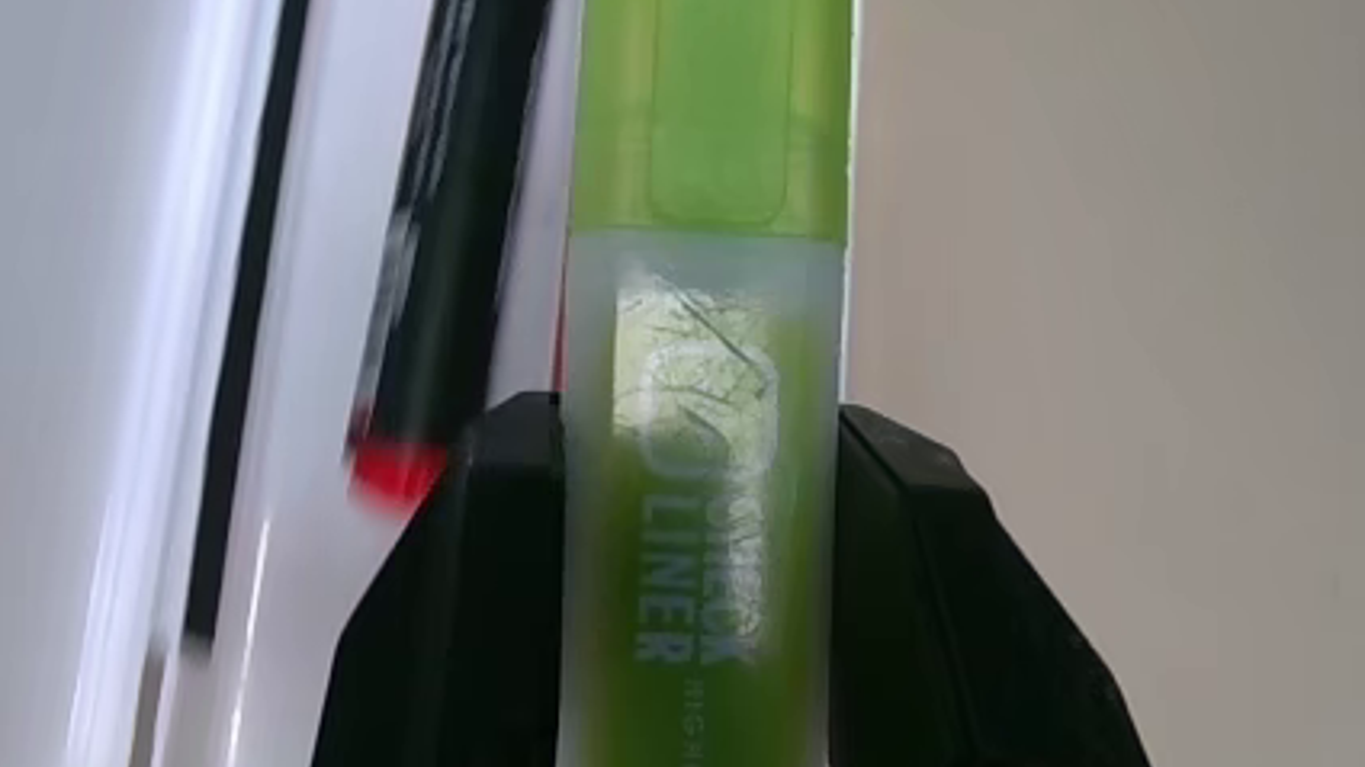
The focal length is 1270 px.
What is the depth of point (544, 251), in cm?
18.6
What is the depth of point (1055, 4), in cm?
18.8
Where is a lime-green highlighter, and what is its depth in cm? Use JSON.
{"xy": [711, 158], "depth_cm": 11.0}
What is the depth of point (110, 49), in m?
0.174
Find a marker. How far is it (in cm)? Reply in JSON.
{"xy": [425, 367], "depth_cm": 17.3}
